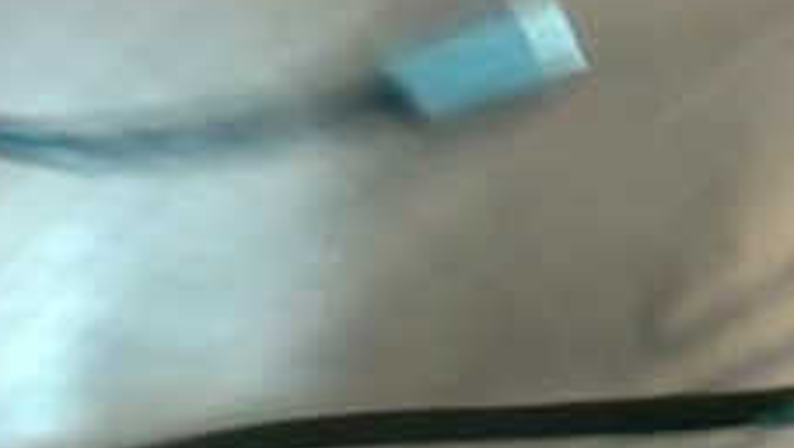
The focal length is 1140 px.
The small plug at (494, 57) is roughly 1.6 cm across.
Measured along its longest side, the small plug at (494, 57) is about 3.1 cm.
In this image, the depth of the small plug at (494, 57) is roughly 19.1 cm.
